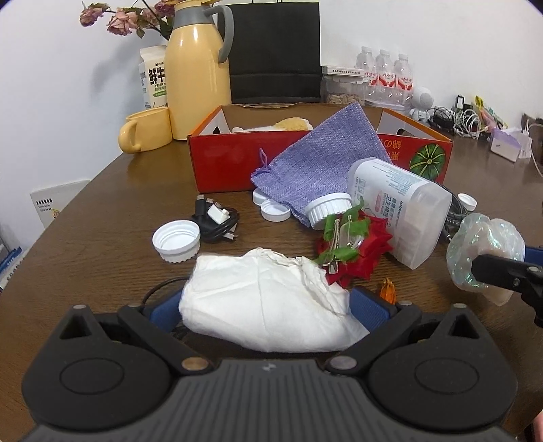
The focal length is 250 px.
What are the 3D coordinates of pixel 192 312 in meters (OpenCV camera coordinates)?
(-0.039, 0.043, 0.120)

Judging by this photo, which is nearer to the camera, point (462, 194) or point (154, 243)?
point (154, 243)

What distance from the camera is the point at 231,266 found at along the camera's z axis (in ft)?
0.478

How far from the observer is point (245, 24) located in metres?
0.472

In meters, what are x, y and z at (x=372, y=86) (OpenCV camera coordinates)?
(0.298, -0.408, 0.612)

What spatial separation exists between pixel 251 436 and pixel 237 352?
0.340 feet

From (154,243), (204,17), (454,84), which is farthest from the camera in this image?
(454,84)

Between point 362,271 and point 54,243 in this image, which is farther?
point 54,243

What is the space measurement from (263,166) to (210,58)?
31.6cm

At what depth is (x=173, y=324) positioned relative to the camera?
11.6cm

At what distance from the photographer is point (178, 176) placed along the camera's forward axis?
0.340 meters

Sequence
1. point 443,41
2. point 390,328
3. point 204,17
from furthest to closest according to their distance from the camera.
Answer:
point 443,41, point 204,17, point 390,328

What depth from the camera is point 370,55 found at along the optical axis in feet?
1.897

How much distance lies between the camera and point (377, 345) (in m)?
0.066

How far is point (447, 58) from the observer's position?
56.6cm

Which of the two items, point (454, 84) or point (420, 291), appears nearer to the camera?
point (420, 291)

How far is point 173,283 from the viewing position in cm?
18.0

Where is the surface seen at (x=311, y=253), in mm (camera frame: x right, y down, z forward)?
(33, 21, 201)

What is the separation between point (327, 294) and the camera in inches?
5.47

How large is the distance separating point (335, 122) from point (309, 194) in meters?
0.080

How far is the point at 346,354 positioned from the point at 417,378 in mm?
22

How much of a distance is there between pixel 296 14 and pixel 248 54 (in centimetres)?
16.0

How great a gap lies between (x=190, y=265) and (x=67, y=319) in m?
0.128
